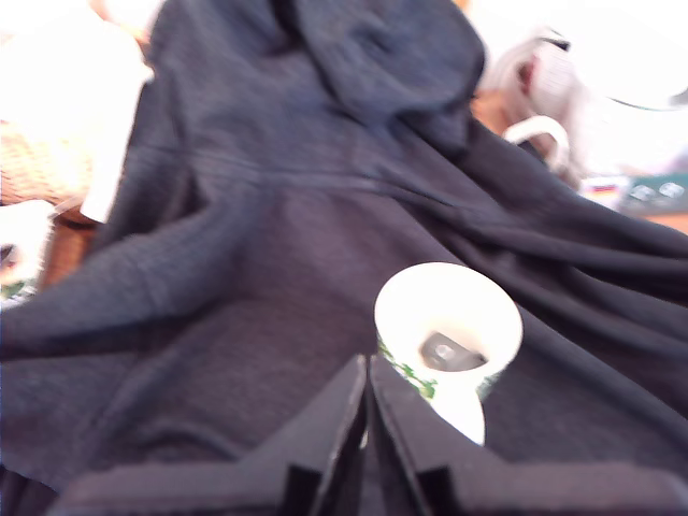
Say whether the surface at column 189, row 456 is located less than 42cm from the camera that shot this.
yes

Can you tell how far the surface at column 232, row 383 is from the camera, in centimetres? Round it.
35cm

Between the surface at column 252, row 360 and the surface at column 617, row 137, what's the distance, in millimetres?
337mm

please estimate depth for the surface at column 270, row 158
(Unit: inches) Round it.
15in

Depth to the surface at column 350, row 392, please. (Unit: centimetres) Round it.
11cm

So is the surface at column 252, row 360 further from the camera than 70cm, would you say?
no

